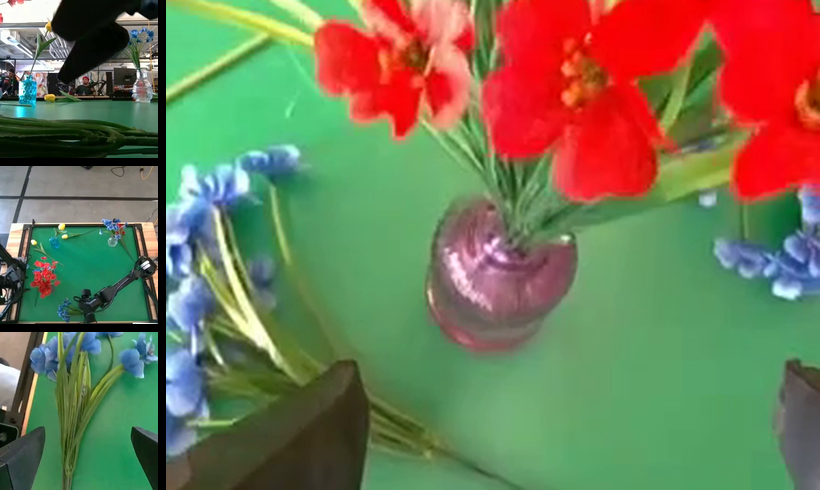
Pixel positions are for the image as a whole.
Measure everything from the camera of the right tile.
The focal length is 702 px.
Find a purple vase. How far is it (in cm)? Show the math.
Location: (499, 277)
Edge pixels: (432, 252), (553, 309)
Size in the image = sqrt((553 - 432)^2 + (309 - 252)^2) = 134 px
Physical size ≈ 5.4 cm
Depth = focal length * physical size / size in the image = 702 * 5.4 / 134 = 28.3 cm
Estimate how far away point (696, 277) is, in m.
0.39
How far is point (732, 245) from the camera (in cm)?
38.6
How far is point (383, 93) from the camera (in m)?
0.13
